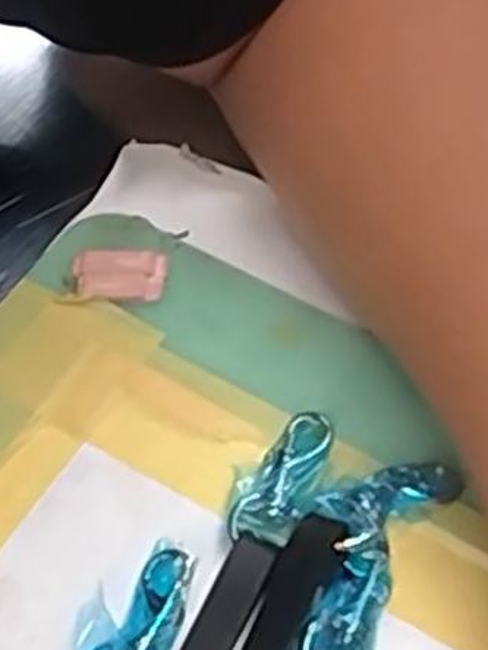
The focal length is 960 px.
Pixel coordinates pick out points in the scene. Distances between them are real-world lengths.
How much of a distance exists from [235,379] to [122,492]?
2.07 inches

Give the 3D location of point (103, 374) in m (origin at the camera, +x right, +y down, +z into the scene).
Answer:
(-0.046, 0.016, 0.312)

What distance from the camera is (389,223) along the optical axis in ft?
0.948

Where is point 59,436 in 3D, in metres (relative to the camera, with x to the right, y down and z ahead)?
(-0.058, 0.035, 0.300)

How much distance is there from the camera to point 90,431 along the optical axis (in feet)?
0.991

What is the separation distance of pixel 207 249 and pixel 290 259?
2.9 cm

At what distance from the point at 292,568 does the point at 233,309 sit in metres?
0.095

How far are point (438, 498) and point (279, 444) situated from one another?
4.8 cm

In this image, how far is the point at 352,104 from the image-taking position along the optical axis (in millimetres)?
302

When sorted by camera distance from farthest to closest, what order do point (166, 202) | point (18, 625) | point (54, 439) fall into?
point (166, 202)
point (54, 439)
point (18, 625)

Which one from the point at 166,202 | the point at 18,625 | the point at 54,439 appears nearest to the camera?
the point at 18,625

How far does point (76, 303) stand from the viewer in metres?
0.323

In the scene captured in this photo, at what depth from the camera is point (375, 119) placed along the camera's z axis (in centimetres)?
29.4

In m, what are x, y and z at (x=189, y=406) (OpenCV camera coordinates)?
(-0.018, 0.026, 0.309)

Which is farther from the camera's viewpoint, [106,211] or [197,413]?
[106,211]

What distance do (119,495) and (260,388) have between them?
0.187 ft

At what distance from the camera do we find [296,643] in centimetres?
25.9

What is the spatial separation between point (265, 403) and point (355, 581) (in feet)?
0.204

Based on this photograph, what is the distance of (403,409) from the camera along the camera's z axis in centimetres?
31.1

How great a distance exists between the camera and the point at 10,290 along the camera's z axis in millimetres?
325

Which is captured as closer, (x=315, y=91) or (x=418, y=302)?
(x=418, y=302)

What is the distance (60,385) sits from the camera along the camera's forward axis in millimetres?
308

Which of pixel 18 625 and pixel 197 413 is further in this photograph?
pixel 197 413
